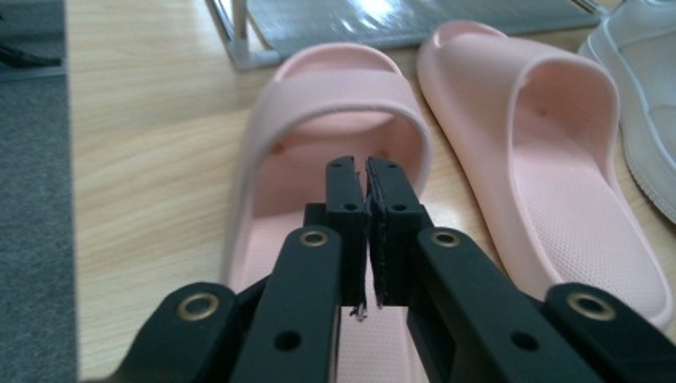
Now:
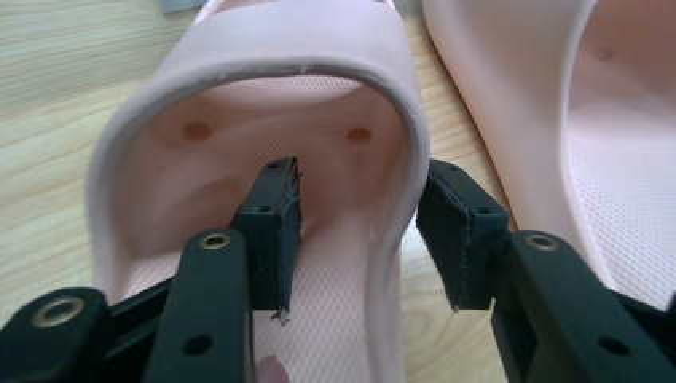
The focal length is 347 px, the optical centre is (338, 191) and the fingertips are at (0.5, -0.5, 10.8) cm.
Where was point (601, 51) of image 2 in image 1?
[539, 111]
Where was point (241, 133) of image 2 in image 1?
[305, 150]
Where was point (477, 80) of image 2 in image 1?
[456, 124]
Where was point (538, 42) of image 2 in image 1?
[493, 101]
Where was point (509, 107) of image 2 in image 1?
[477, 142]
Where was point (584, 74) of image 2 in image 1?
[527, 124]
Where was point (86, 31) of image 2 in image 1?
[185, 79]
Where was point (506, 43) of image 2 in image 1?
[474, 101]
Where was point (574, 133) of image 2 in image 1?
[521, 160]
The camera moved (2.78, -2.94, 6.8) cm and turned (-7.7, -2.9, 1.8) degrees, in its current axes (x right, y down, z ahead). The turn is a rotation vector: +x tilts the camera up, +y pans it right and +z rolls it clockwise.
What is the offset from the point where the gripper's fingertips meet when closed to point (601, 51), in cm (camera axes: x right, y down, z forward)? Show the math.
In image 1: (539, 111)
Lens distortion: small
Without the rotation = (539, 111) rotated by (7.7, 2.9, -1.8) degrees = (569, 49)
Shift in x = 569 - 601 = -32 px
Pixels from centre = 569 - 338 = 231 px
Depth = (focal length · move right - pixels from centre · move ahead) / shift = (347 · 2.78 - 231 · 6.8) / (-32) = (964.66 - 1570.8) / (-32) = -606.14 / (-32) = 18.9 cm
Right of the camera ≈ 14.5 cm
Down from the camera ≈ -7.7 cm
From the fingertips = (right, down, depth) - fingertips = (14.5, -7.7, 18.9) - (0.5, -0.5, 10.8) = (14.0, -7.2, 8.1) cm
Would closing now pinch that exact spot? no
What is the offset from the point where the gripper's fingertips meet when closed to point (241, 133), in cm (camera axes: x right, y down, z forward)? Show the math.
In image 1: (305, 150)
Lens distortion: small
Without the rotation = (305, 150) rotated by (7.7, 2.9, -1.8) degrees = (320, 103)
Shift in x = 320 - 241 = 79 px
Pixels from centre = 320 - 338 = -18 px
Depth = (focal length · move right - pixels from centre · move ahead) / shift = (347 · 2.78 - (-18) · 6.8) / 79 = (964.66 - (-122.4)) / 79 = 1087.06 / 79 = 13.8 cm
Right of the camera = (x - centre x) · depth / focal length = (241 - 338) · 13.8 / 347 = -3.9 cm
Down from the camera = (y - centre y) · depth / focal length = (133 - 191) · 13.8 / 347 = -2.3 cm
From the fingertips = (right, down, depth) - fingertips = (-3.9, -2.3, 13.8) - (0.5, -0.5, 10.8) = (-4.4, -1.8, 3.0) cm
Would closing now pinch that exact spot? no
